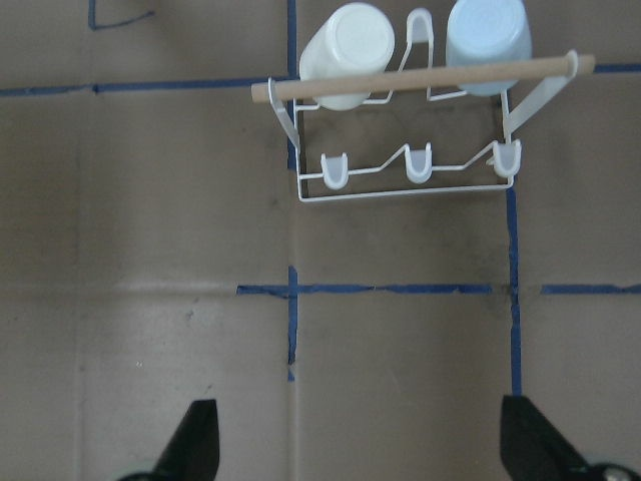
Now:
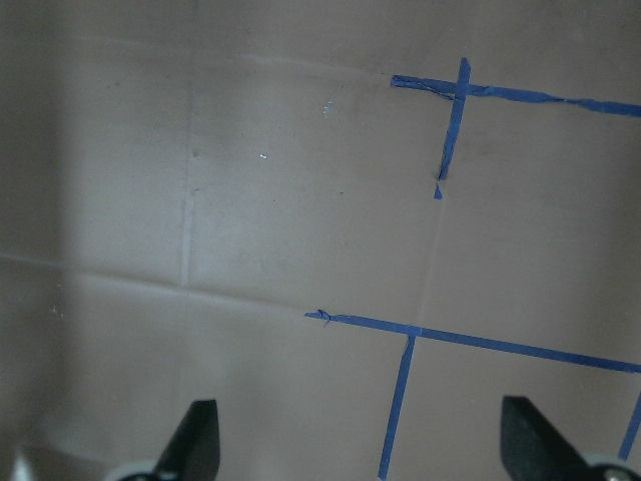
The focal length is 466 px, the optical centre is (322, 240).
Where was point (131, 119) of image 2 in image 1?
[27, 346]
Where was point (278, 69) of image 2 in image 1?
[146, 292]
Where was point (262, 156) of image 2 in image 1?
[139, 364]
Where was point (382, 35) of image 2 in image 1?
[224, 256]
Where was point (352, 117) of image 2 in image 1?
[209, 322]
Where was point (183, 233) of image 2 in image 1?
[74, 442]
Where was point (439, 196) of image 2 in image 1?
[292, 379]
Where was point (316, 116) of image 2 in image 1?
[180, 325]
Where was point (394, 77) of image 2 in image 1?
[238, 287]
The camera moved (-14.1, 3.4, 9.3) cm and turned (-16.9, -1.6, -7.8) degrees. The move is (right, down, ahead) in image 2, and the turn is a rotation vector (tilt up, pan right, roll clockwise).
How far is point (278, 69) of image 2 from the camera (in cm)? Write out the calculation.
In image 1: (146, 292)
Lens distortion: small
Without the rotation = (146, 292) rotated by (16.9, 1.6, 7.8) degrees = (162, 130)
Shift in x = 162 - 278 = -116 px
Pixels from centre = 162 - 322 = -160 px
Depth = (focal length * move right - pixels from centre * move ahead) / shift = (466 * (-14.1) - (-160) * 9.3) / (-116) = (-6570.6 - (-1488)) / (-116) = -5082.6 / (-116) = 43.8 cm
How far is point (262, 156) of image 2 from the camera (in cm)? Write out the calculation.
In image 1: (139, 364)
Lens distortion: small
Without the rotation = (139, 364) rotated by (16.9, 1.6, 7.8) degrees = (153, 200)
Shift in x = 153 - 262 = -109 px
Pixels from centre = 153 - 322 = -169 px
Depth = (focal length * move right - pixels from centre * move ahead) / shift = (466 * (-14.1) - (-169) * 9.3) / (-109) = (-6570.6 - (-1571.7)) / (-109) = -4998.9 / (-109) = 45.9 cm
